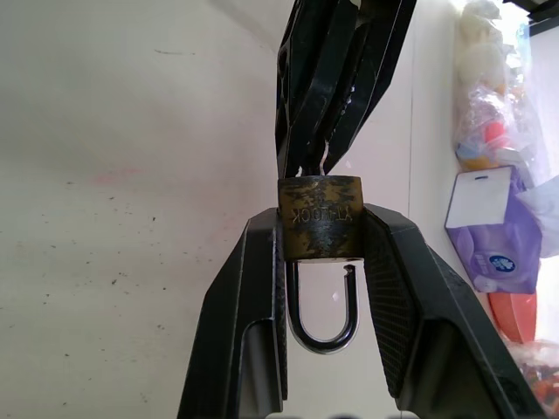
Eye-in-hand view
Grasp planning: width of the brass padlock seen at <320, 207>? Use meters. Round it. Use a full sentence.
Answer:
The width of the brass padlock seen at <320, 207> is 0.02 m.
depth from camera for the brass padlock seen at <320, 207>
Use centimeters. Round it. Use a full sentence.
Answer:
Along the camera's viewing axis, the brass padlock seen at <320, 207> is 9 cm out.
